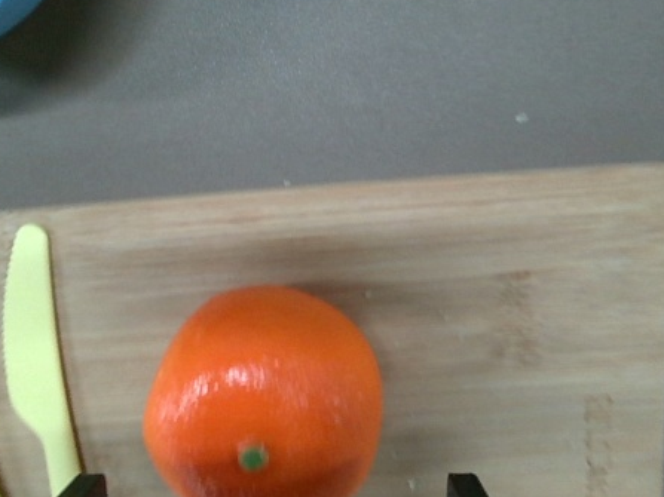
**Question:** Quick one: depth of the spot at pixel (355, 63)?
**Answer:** Approximately 0.209 m.

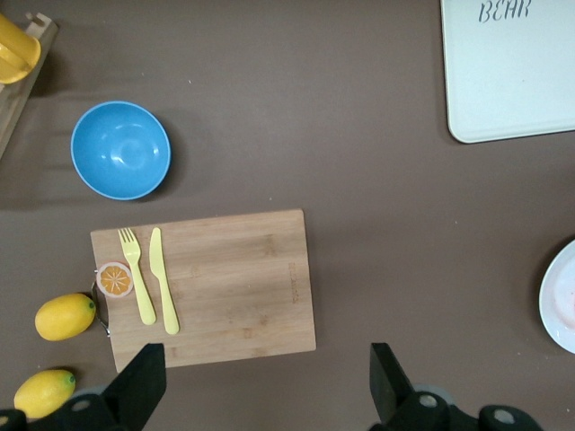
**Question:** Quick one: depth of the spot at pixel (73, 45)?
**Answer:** Approximately 0.508 m.

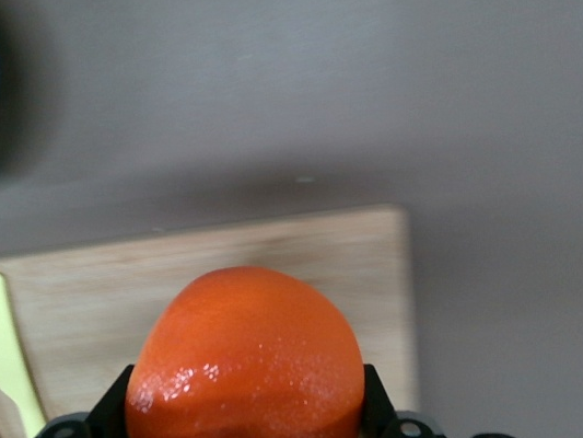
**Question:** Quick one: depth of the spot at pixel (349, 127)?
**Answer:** Approximately 0.236 m.

